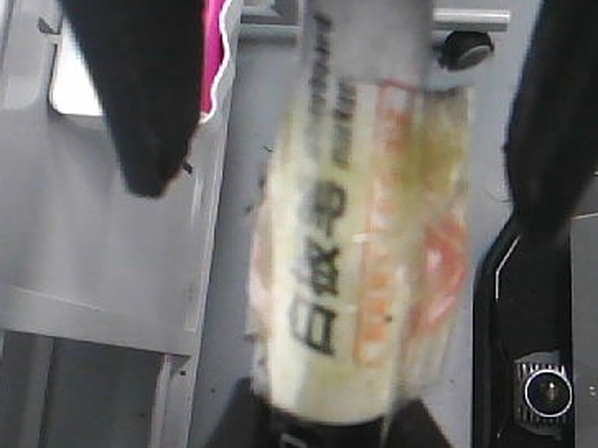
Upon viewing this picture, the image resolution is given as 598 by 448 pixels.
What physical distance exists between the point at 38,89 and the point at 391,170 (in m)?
0.349

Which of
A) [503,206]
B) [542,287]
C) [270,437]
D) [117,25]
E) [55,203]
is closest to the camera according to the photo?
[117,25]

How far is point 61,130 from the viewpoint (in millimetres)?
431

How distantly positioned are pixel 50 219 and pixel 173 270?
210 millimetres

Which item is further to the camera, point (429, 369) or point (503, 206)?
point (503, 206)

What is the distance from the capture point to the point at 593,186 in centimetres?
91.7

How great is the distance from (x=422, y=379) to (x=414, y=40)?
0.048m

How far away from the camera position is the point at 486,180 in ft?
3.535

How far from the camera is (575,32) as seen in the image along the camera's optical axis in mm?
70

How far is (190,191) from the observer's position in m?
0.662

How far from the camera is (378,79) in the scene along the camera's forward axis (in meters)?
0.086

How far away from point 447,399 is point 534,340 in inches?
6.90

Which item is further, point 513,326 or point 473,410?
point 473,410

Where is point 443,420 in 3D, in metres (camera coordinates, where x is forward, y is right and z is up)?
(1.007, 0.180, -0.244)

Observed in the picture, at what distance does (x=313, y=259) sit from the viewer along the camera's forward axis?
9.3cm

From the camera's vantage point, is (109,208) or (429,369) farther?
(109,208)

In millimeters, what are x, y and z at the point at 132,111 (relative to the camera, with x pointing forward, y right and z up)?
(83, -17, 11)

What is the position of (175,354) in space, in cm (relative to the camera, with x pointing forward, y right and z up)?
(63.9, -9.6, -10.2)

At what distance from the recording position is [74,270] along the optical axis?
0.445 metres

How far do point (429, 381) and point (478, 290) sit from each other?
0.918 m

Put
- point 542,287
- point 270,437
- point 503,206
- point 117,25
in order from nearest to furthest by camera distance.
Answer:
point 117,25, point 270,437, point 542,287, point 503,206

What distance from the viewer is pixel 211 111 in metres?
0.411
